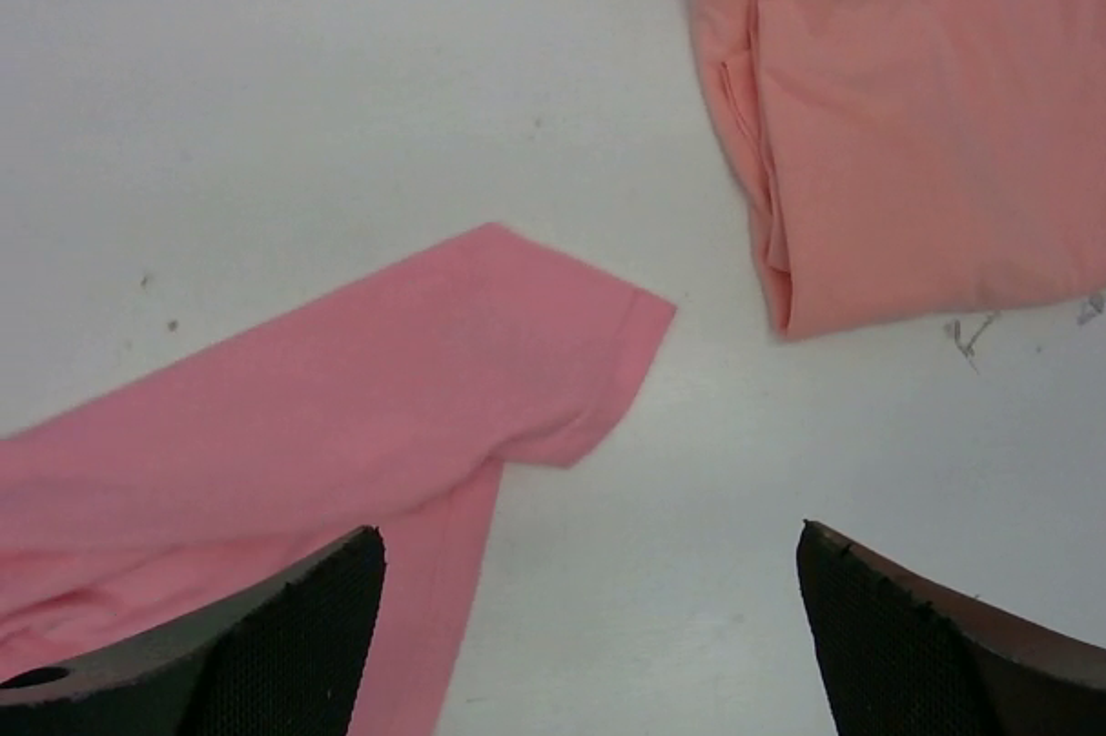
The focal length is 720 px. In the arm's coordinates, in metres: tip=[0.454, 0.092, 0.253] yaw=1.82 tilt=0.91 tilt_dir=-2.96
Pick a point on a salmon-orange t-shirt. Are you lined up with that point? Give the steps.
Salmon-orange t-shirt: at (930, 153)
Where the gripper would land if lowered straight down: (557, 482)
Error right in the image ≈ 0.196 m
Error up in the image ≈ 0.176 m
Image right, in the arm's axes = (cos(yaw), sin(yaw)) = (cos(1.82), sin(1.82)) = (-0.247, 0.969)
Image up, in the arm's axes = (-sin(yaw), cos(yaw)) = (-0.969, -0.247)
Move = error right × image right + error up × image up = 0.196 × (-0.247, 0.969) + 0.176 × (-0.969, -0.247) = (-0.219, 0.146) m
New position = tip + move = (0.454, 0.092) + (-0.219, 0.146) = (0.235, 0.238) m
Distance to move = √((-0.219)² + 0.146²) = 0.263 m
Lined up (within 0.02 m)? 0.263 ≥ 0.02, so no
